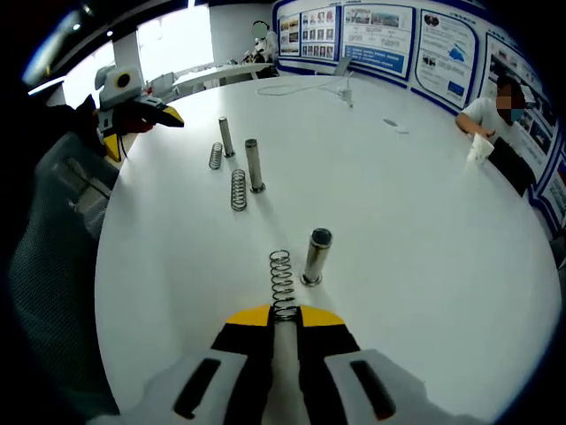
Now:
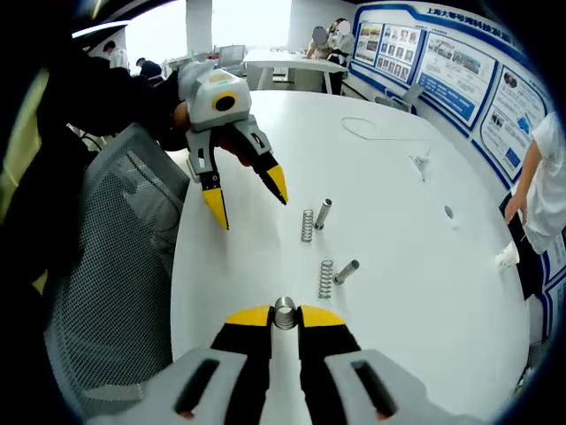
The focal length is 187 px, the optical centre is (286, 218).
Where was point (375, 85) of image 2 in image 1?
[305, 72]
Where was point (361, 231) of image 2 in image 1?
[279, 148]
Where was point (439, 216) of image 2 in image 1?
[382, 129]
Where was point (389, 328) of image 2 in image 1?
[354, 229]
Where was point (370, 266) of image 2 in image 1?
[298, 170]
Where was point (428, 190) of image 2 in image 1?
[359, 112]
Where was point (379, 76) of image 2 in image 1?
[307, 63]
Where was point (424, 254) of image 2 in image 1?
[370, 152]
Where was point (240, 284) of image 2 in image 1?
[151, 228]
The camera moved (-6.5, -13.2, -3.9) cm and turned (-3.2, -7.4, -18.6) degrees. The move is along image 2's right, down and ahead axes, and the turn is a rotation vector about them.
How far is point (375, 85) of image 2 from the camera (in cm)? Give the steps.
Match in image 1: (305, 72)
Lens distortion: too large to triangulate
Depth ~ 253.0 cm
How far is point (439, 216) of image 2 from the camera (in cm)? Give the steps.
Match in image 1: (382, 129)
Lens distortion: too large to triangulate
Depth ~ 33.4 cm
